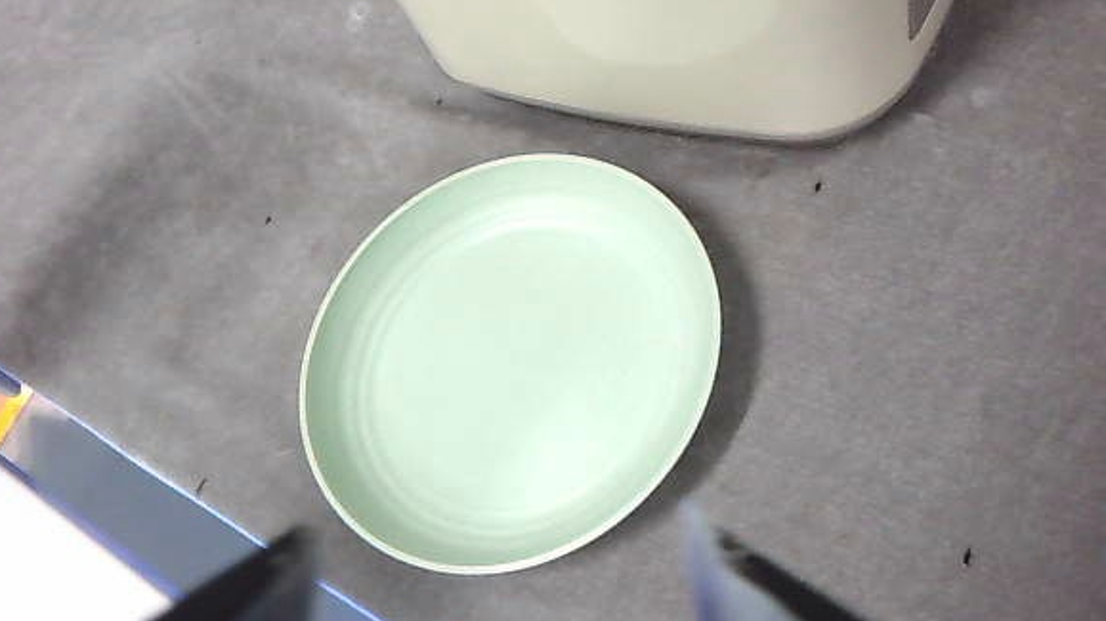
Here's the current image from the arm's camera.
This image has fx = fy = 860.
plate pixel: (x=512, y=358)
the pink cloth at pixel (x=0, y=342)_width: not visible
